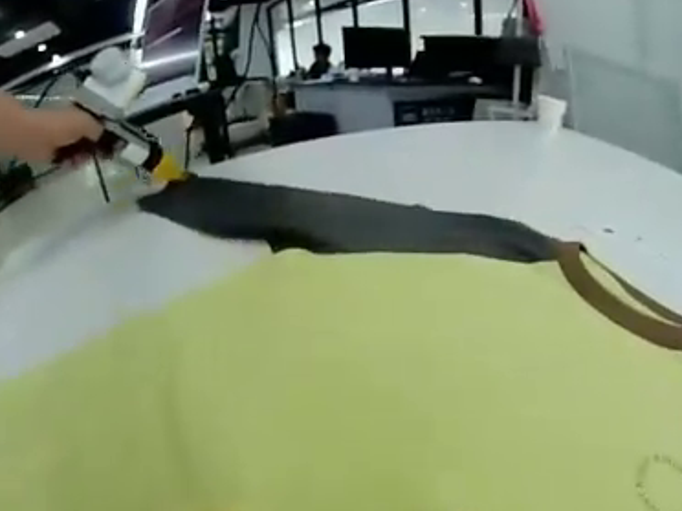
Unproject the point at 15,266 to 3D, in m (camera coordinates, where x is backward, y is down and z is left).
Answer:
(-0.373, -0.017, 0.415)

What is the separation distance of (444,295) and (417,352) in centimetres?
5.1

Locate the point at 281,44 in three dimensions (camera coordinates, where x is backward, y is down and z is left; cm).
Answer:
(-553.2, -344.4, 90.4)

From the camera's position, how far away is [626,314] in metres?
0.187

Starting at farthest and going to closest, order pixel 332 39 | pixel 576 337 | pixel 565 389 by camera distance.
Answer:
1. pixel 332 39
2. pixel 576 337
3. pixel 565 389

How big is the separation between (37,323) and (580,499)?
0.367m

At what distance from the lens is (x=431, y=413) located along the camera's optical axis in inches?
5.80

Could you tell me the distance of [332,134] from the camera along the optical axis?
2.513 metres

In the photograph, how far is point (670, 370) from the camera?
0.148 metres

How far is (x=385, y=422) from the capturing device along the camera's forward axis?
0.477 ft

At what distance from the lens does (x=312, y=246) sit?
282 mm

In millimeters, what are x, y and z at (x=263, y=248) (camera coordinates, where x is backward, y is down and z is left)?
(-296, -7, 59)

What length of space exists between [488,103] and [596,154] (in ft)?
5.574

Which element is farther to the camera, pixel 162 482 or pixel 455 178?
pixel 455 178

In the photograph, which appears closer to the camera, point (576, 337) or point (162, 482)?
point (162, 482)

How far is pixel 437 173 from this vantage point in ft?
1.437

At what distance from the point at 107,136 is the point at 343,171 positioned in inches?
11.11

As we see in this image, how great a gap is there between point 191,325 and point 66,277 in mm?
198

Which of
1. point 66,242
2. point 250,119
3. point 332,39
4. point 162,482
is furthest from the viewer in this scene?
point 332,39

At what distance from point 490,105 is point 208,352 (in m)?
2.315

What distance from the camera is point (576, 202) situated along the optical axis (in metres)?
0.366

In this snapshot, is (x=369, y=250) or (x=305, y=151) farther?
(x=305, y=151)

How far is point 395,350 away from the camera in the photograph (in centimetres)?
18.2
